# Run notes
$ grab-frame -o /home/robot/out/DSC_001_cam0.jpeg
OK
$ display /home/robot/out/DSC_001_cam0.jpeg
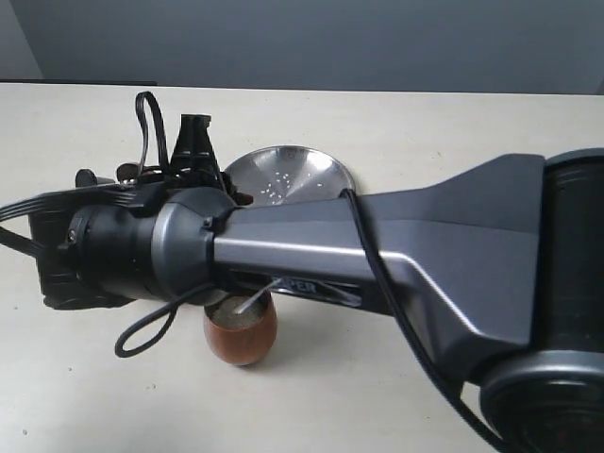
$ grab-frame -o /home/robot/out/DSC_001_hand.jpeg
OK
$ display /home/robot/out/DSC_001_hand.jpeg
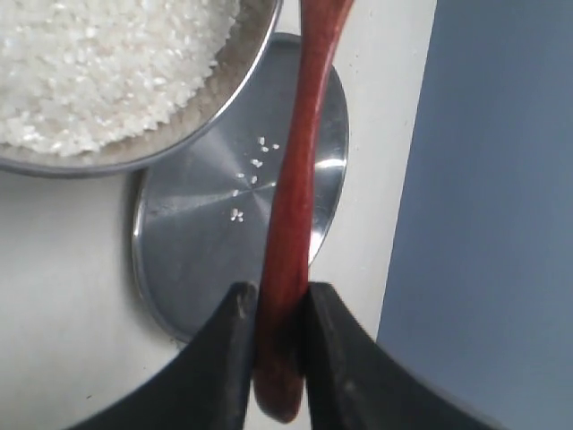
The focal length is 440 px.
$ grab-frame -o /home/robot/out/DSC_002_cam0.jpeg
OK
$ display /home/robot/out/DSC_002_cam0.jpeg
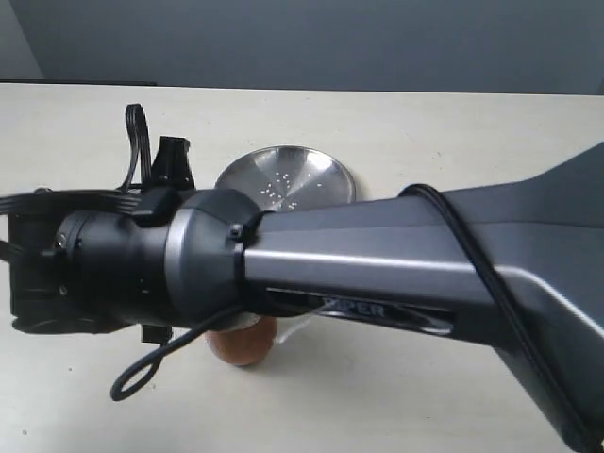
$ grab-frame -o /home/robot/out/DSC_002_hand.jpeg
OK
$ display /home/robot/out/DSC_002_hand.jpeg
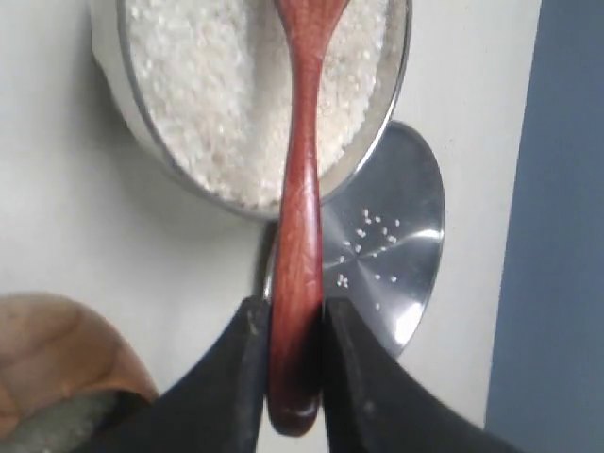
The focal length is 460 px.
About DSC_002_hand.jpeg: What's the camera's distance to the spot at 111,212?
20.3 cm
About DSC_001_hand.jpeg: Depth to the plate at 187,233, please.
25.1 cm
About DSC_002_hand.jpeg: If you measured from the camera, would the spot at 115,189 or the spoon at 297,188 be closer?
the spoon at 297,188
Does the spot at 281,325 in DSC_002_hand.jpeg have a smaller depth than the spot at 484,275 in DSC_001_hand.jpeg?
yes
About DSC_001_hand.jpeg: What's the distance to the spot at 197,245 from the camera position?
26.1 cm
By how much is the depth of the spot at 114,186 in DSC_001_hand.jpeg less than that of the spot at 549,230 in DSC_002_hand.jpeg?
30.8 cm
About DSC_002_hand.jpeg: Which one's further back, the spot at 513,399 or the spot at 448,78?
the spot at 513,399
